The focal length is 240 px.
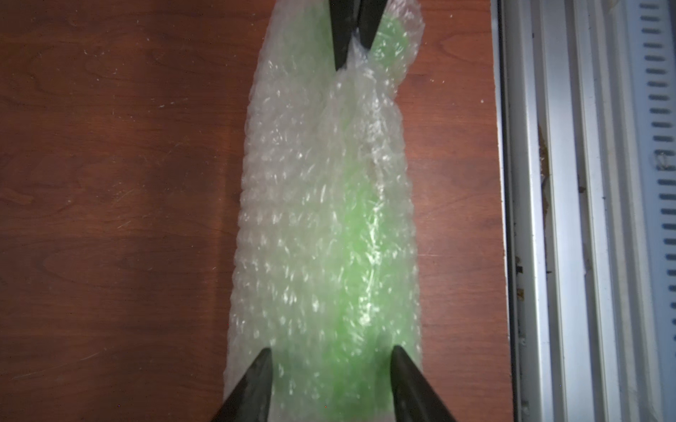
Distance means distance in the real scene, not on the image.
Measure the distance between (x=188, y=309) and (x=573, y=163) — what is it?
314 mm

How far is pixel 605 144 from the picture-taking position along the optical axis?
19.8 centimetres

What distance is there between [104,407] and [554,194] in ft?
1.183

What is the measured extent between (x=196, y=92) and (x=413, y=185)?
182 mm

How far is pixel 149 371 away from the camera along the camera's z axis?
162 millimetres

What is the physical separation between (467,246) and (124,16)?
0.323m

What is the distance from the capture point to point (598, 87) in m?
0.204

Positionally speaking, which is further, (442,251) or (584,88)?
(584,88)

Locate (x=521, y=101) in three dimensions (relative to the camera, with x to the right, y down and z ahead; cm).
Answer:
(15.4, -8.6, 20.4)

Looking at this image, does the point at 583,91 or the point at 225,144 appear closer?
the point at 225,144

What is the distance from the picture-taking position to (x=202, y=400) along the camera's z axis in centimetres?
16.0

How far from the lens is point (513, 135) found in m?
0.205

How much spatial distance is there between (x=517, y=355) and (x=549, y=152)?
15.4 cm

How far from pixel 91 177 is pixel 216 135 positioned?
9.7cm

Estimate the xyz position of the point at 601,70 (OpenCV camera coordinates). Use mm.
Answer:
(221, -111, 206)

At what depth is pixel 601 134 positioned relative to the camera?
0.654 feet

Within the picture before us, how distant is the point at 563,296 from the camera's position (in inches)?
7.17

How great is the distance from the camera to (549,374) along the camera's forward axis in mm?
176

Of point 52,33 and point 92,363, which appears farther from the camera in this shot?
point 52,33

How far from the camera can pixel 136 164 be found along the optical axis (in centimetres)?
18.0

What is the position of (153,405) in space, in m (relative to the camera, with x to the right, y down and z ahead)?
(-0.126, 0.125, 0.159)
